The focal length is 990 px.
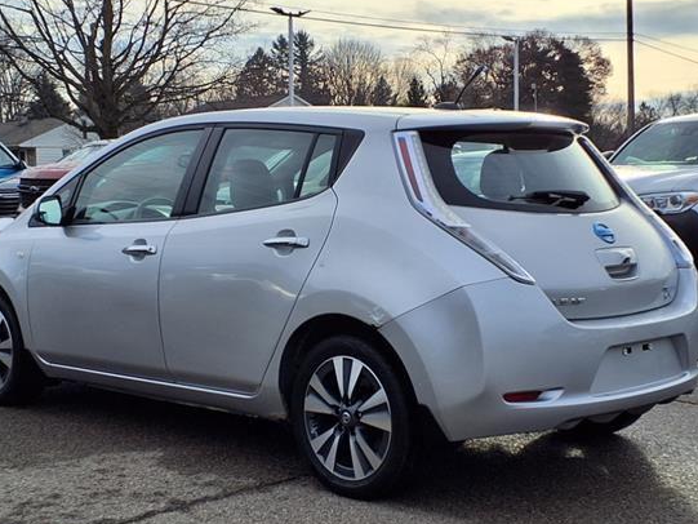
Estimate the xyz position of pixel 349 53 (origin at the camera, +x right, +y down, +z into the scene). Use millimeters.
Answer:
(-4, -16069, 76142)

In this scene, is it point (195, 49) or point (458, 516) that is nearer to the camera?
point (458, 516)

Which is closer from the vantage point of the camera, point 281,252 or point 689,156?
point 281,252

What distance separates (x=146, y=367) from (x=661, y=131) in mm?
6687

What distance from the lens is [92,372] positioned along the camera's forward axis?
17.2ft

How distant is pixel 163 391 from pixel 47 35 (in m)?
24.8

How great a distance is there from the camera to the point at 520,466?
4.59 meters

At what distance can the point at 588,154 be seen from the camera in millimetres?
4675

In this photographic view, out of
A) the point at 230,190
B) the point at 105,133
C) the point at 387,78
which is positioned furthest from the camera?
the point at 387,78

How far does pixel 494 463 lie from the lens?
4.64 metres

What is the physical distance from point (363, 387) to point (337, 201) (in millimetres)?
805

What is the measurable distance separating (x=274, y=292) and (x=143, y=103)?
25744 millimetres

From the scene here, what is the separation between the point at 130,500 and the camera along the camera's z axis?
4.16 metres

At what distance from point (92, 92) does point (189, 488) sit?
2512 cm

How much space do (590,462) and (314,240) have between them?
170 centimetres

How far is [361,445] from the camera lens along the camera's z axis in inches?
161

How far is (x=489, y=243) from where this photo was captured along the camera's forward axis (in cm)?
389

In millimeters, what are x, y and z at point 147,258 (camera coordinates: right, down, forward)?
(-995, -16, 4853)

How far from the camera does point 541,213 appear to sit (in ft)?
13.5

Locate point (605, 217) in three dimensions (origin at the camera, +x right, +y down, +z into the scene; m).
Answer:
(1.12, -0.19, 4.32)

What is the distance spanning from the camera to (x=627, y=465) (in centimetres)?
458

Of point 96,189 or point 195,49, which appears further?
point 195,49

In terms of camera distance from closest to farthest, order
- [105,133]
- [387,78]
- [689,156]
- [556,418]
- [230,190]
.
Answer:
[556,418]
[230,190]
[689,156]
[105,133]
[387,78]
